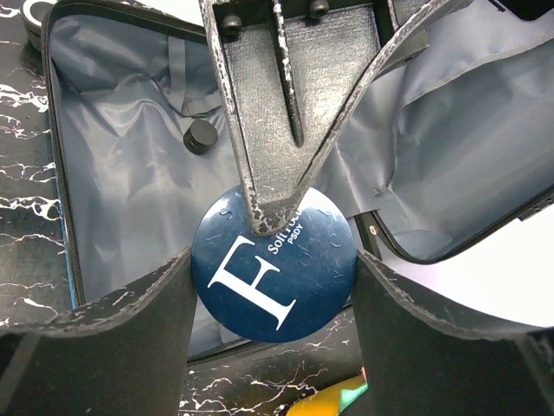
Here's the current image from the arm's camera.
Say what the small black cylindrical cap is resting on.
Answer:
The grey lining of the open case
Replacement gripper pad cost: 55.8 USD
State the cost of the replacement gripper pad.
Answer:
The replacement gripper pad costs 55.8 USD.
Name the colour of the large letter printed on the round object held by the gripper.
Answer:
White
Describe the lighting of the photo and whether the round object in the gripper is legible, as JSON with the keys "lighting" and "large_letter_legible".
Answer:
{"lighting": "bright", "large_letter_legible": true}
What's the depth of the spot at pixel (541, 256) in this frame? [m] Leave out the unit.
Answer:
0.478
